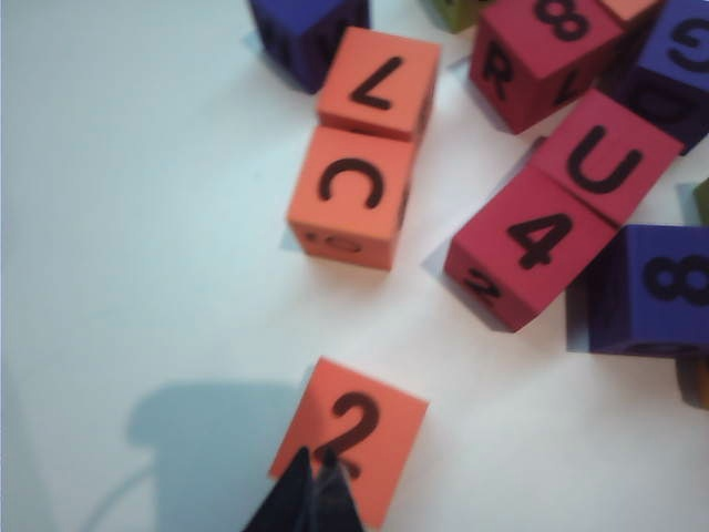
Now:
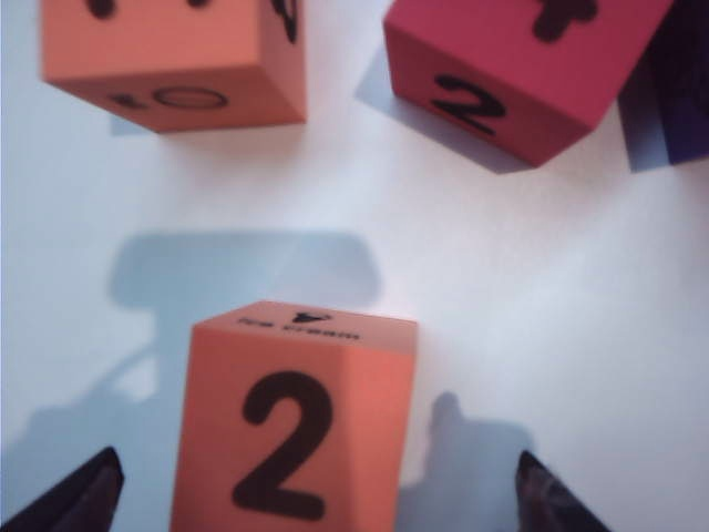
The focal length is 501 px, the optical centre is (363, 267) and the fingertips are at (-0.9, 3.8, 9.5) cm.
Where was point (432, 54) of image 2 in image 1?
[470, 259]
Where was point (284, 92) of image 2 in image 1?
[390, 255]
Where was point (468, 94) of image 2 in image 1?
[483, 282]
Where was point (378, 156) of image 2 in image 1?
[424, 303]
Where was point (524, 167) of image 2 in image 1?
[507, 331]
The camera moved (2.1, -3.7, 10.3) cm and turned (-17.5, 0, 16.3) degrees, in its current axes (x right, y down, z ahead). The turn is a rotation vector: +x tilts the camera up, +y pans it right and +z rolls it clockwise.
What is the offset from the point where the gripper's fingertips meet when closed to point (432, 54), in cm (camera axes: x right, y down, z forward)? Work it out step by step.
Match in image 1: (470, 259)
Lens distortion: small
Corrected for the turn = (470, 259) rotated by (17.5, 0, -16.3) degrees = (447, 70)
Disparity in y = 70 - 54 = 16 px
Pixels from centre = 70 - 267 = -197 px
Depth = (focal length * move down - pixels from centre * move ahead) / disparity = (501 * (-3.7) - (-197) * 10.3) / 16 = (-1853.7 - (-2029.1)) / 16 = 175.4 / 16 = 11.0 cm
Right of the camera = (x - centre x) * depth / focal length = (432 - 363) * 11.0 / 501 = 1.5 cm
Down from the camera = (y - centre y) * depth / focal length = (54 - 267) * 11.0 / 501 = -4.7 cm
From the fingertips = (right, down, depth) - fingertips = (1.5, -4.7, 11.0) - (-0.9, 3.8, 9.5) = (2.4, -8.5, 1.5) cm
Between the fingers? no
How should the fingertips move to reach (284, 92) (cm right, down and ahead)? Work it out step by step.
Match in image 1: (390, 255)
Lens distortion: small
Corrected for the turn = (390, 255) rotated by (17.5, 0, -16.3) degrees = (364, 90)
Disparity in x = 364 - 284 = 80 px
Pixels from centre = 364 - 363 = 1 px
Depth = (focal length * move right - pixels from centre * move ahead) / disparity = (501 * 2.1 - 1 * 10.3) / 80 = (1052.1 - 10.3) / 80 = 1041.8 / 80 = 13.0 cm
Right of the camera = (x - centre x) * depth / focal length = (284 - 363) * 13.0 / 501 = -2.0 cm
Down from the camera = (y - centre y) * depth / focal length = (92 - 267) * 13.0 / 501 = -4.5 cm
From the fingertips = (right, down, depth) - fingertips = (-2.0, -4.5, 13.0) - (-0.9, 3.8, 9.5) = (-1.1, -8.3, 3.5) cm
Between the fingers? no
